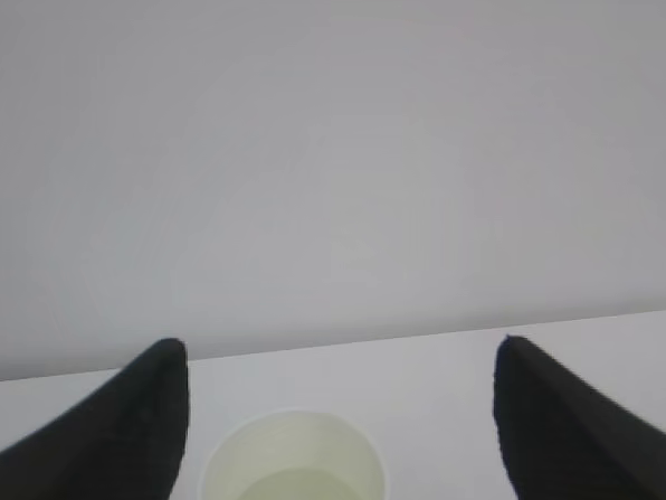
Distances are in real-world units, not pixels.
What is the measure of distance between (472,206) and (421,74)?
0.13m

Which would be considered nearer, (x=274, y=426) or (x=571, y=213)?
(x=274, y=426)

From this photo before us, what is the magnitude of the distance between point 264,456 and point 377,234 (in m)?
0.24

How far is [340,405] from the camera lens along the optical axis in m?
0.45

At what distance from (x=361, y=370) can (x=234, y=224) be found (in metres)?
0.17

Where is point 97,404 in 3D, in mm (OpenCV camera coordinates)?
(-35, 23, 84)

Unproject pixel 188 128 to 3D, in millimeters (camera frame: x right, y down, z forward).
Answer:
(-108, -91, 407)

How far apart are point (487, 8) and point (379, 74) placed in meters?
0.09

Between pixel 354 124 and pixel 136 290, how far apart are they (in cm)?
23.3

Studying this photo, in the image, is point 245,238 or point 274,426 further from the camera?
point 245,238

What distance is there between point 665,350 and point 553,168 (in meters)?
0.20

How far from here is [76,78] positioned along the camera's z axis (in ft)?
1.24

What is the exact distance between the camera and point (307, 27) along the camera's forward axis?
1.255 ft

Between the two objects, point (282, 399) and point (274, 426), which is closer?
point (274, 426)

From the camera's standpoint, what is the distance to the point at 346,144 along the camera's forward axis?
435 mm

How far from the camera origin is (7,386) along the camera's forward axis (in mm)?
475

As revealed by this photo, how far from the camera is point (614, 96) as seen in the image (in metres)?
0.45

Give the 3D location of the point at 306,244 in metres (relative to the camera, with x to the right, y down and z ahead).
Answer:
(-0.023, -0.005, 0.478)

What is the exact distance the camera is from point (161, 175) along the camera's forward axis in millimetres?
423

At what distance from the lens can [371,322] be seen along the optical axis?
1.764ft

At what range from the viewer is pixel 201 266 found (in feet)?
1.55
